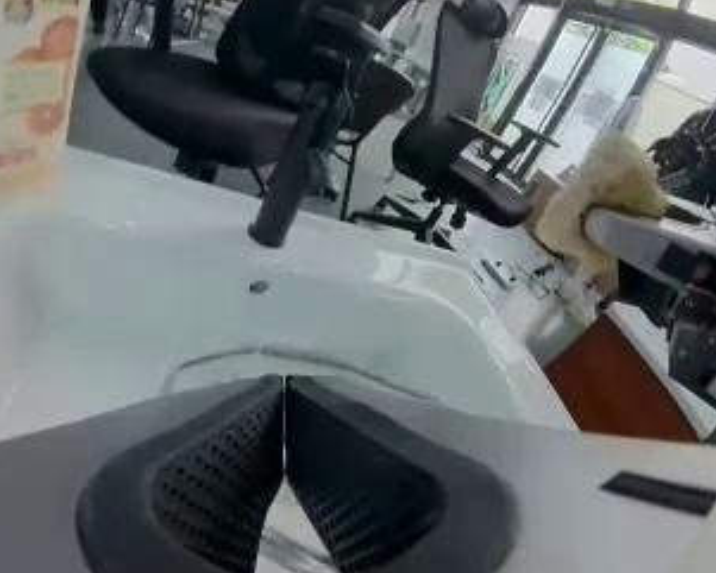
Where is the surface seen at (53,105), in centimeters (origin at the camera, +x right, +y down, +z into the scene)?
(-25.1, -14.1, 20.6)

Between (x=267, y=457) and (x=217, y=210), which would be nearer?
(x=267, y=457)

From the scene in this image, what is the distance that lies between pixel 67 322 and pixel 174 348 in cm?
11.3

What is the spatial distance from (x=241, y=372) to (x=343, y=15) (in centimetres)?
50.7

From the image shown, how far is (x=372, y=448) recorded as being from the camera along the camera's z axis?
0.09 m

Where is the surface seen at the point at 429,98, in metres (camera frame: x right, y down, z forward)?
(0.281, -0.661, 1.194)

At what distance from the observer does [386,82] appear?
3.238 ft

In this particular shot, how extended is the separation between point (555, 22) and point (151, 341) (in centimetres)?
551.7

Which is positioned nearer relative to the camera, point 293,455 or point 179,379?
point 293,455

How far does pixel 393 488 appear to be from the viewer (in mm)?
81

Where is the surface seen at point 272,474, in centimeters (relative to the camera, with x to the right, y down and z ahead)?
(-2.5, 6.0, 11.0)

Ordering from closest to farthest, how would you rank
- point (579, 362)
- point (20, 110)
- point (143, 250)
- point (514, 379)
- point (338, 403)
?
point (338, 403), point (20, 110), point (143, 250), point (514, 379), point (579, 362)

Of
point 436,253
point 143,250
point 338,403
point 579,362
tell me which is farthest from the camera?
point 579,362

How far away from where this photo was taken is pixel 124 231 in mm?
293

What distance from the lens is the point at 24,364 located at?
242mm

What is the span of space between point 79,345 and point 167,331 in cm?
9.0

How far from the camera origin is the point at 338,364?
452 mm

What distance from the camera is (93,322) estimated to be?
12.12 inches

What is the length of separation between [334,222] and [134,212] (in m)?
0.26

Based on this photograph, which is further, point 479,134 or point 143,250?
point 479,134

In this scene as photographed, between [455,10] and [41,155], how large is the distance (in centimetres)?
143.3

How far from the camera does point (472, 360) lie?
435 millimetres

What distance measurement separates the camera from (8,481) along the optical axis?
0.05 meters
